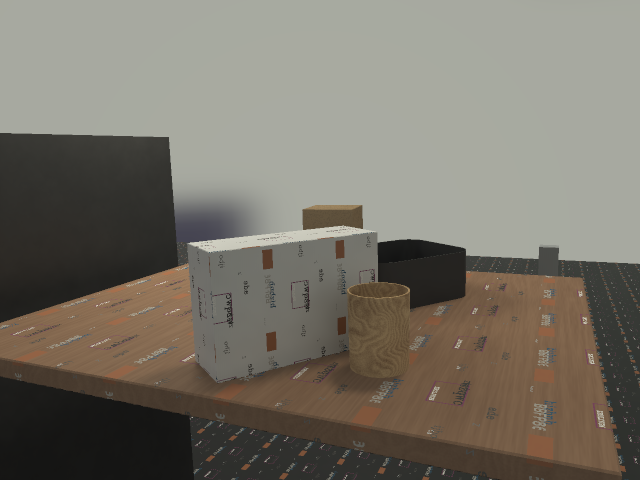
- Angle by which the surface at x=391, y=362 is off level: 89 deg
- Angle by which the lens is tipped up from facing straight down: 81 deg
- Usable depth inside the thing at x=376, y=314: 0.099 m
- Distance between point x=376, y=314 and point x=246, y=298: 0.160 m
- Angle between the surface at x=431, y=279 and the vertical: 0 deg
